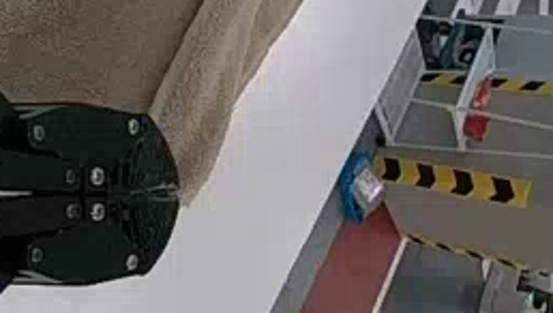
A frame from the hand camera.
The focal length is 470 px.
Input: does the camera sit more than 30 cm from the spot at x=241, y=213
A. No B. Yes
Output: B.
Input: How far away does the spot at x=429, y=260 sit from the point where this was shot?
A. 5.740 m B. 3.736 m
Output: B.
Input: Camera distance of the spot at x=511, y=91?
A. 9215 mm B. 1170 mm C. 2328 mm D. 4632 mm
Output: C.
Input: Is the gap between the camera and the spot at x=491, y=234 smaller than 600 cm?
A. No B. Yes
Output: B.
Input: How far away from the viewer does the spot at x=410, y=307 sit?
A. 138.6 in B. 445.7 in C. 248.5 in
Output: A.
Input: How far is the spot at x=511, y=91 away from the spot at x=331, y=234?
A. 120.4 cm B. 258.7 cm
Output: A.
